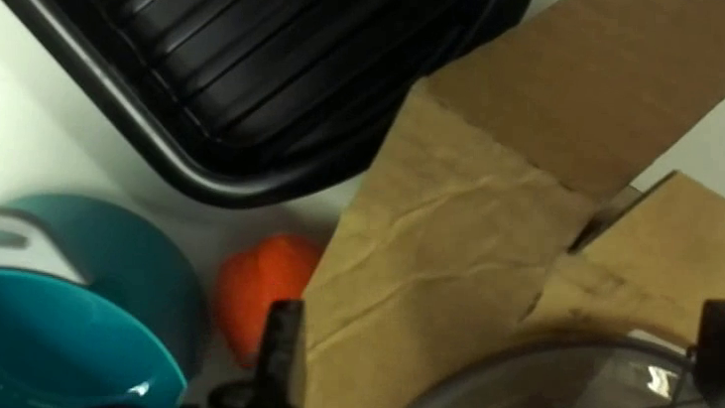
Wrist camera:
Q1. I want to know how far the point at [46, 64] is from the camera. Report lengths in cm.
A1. ~27 cm

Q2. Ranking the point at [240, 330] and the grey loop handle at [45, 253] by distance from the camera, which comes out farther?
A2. the point at [240, 330]

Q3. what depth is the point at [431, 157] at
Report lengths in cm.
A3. ~19 cm

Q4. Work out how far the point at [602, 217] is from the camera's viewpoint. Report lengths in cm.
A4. ~18 cm

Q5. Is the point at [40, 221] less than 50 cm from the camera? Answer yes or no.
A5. yes

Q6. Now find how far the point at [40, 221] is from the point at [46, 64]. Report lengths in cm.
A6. ~8 cm

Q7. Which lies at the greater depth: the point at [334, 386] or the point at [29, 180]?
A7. the point at [29, 180]

